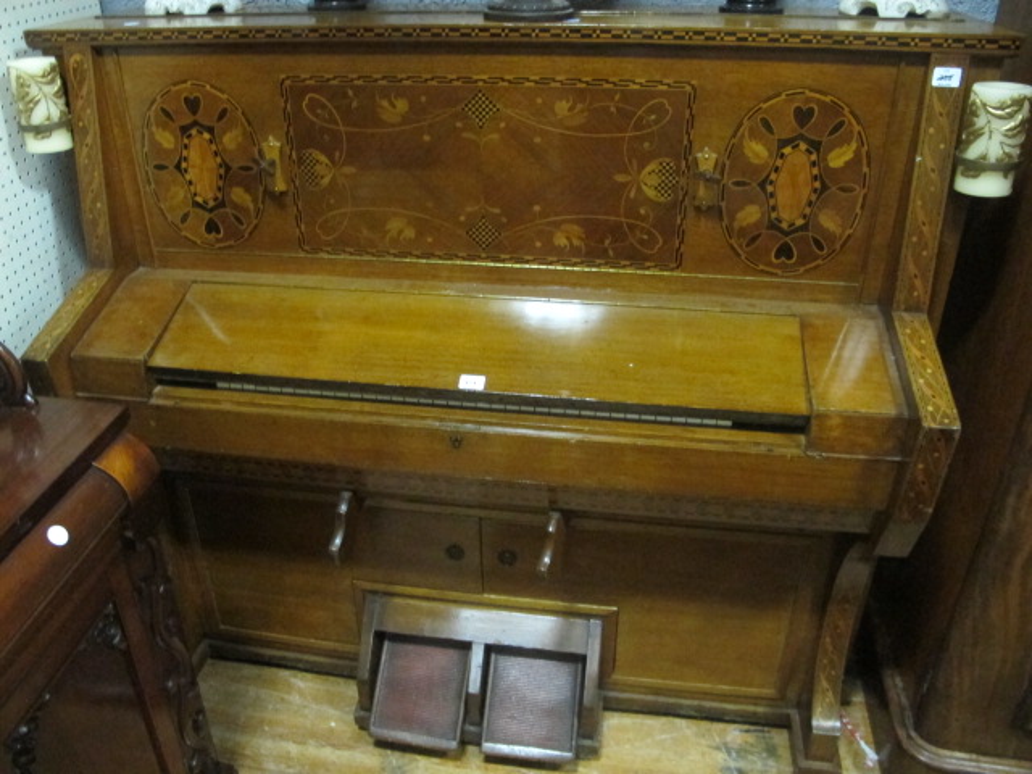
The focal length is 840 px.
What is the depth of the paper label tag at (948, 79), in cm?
121.1
